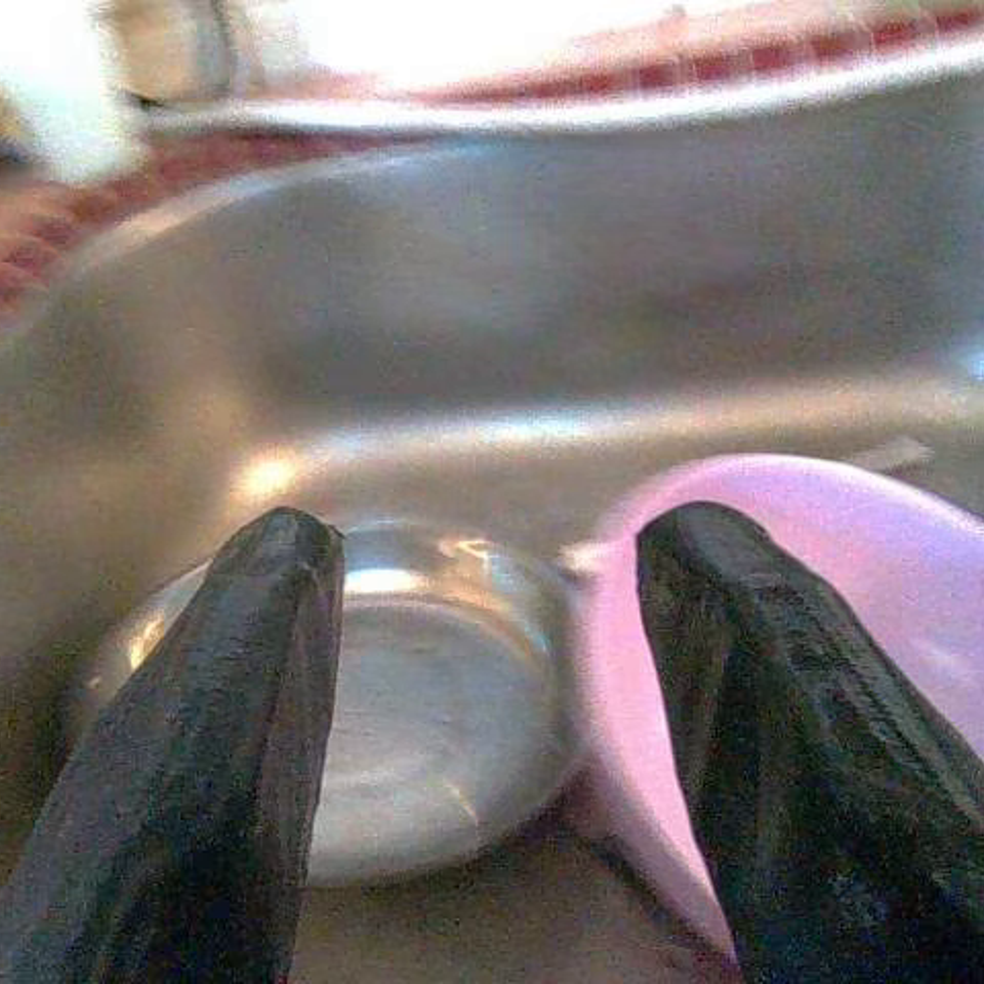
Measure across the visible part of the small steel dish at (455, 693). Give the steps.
Real span ≈ 11.2 cm
Opposite edges: (437, 866), (473, 536)
Span in the image = √((473 - 437)² + (866 - 536)²) = 332 px
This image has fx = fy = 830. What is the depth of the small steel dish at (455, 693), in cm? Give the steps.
Distance = focal length × real span / span in the image = 830 × 11.2 / 332 = 28.0 cm
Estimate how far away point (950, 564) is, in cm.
23.5
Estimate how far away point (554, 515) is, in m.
0.33
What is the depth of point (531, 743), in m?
0.26
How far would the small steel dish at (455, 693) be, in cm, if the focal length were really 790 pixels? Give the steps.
Distance = focal length × real span / span in the image = 790 × 11.2 / 332 = 26.7 cm
